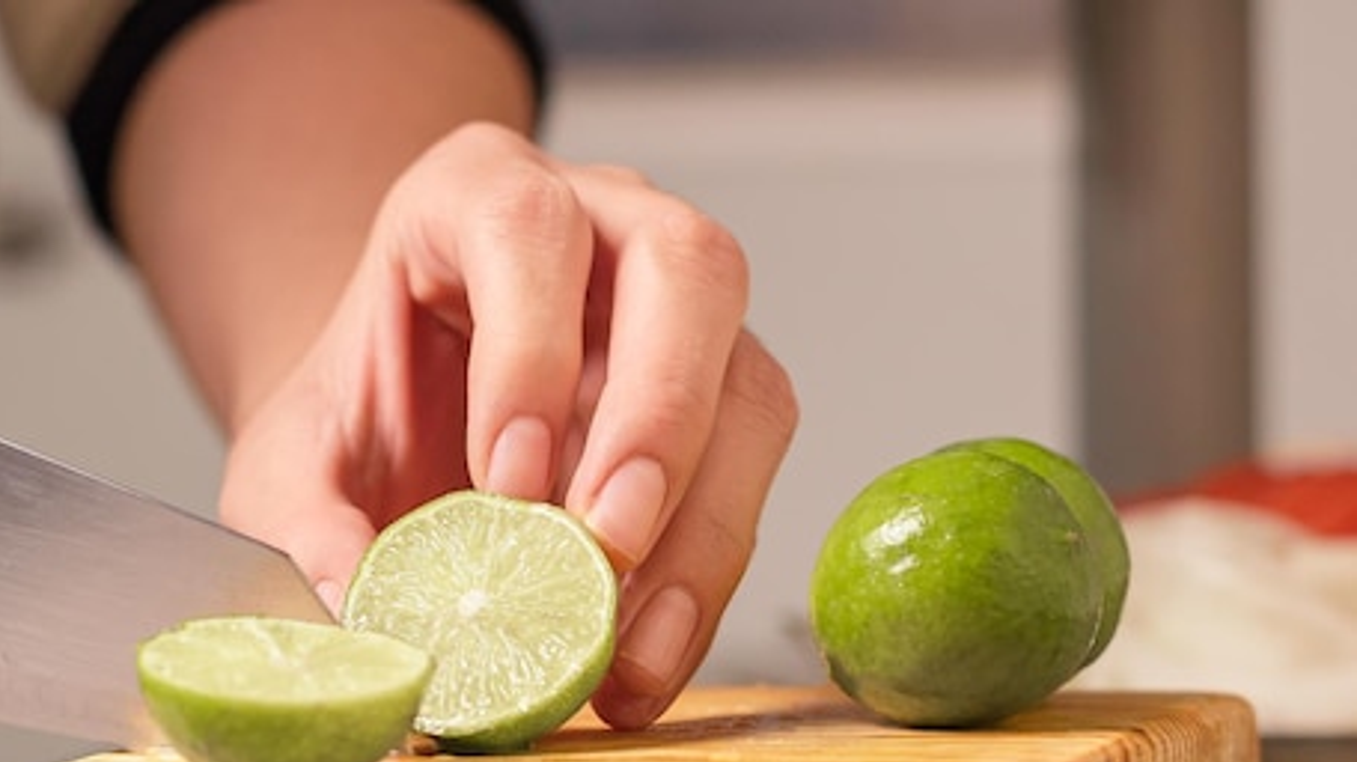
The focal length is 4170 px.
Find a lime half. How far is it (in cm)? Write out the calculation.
Position in the image: (281, 698)
Opposite edges: (141, 689), (418, 706)
Apparent size = sqrt((418 - 141)^2 + (706 - 689)^2) = 278 px
Real size ≈ 4.7 cm
Depth = focal length * real size / apparent size = 4170 * 4.7 / 278 = 70.5 cm
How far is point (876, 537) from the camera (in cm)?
78.5
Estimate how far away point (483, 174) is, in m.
0.835
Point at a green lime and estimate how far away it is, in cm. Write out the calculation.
Position in the image: (956, 590)
Opposite edges: (816, 635), (1090, 549)
Apparent size = sqrt((1090 - 816)^2 + (635 - 549)^2) = 287 px
Real size ≈ 5.3 cm
Depth = focal length * real size / apparent size = 4170 * 5.3 / 287 = 77.0 cm
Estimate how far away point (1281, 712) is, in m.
0.972
